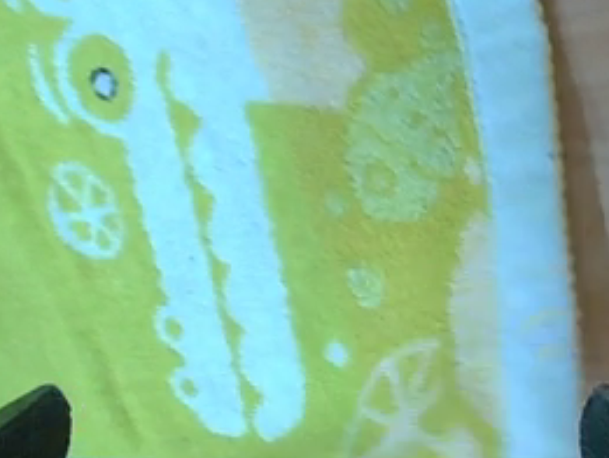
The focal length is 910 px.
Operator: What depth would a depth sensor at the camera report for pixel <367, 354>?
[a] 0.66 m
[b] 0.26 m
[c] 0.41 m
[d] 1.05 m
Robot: [b] 0.26 m
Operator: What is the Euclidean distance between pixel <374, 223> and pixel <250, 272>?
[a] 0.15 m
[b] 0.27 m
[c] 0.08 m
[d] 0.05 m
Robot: [d] 0.05 m
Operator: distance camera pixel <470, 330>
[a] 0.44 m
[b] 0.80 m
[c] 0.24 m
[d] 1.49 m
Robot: [c] 0.24 m
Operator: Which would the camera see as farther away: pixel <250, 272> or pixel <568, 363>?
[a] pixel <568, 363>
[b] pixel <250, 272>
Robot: [b] pixel <250, 272>
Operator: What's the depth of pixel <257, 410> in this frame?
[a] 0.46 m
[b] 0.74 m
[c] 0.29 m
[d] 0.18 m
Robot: [c] 0.29 m
